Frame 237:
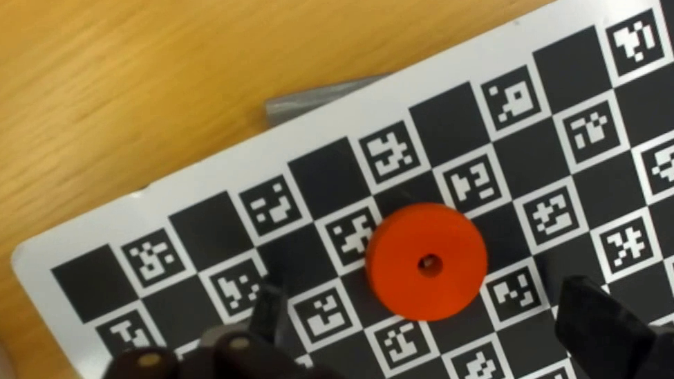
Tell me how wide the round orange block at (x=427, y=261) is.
3.7 centimetres.
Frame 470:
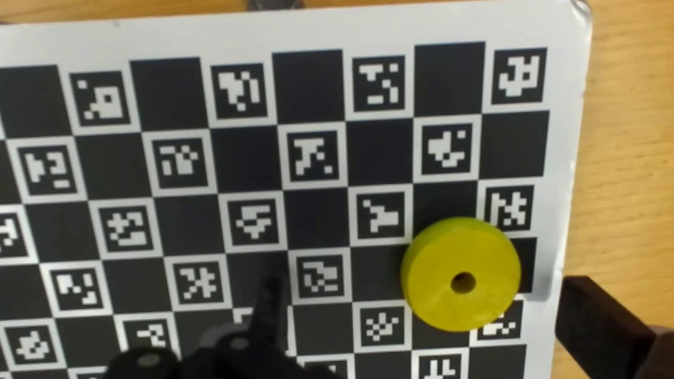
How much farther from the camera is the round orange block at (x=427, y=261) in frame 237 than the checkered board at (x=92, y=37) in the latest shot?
2.1 centimetres.
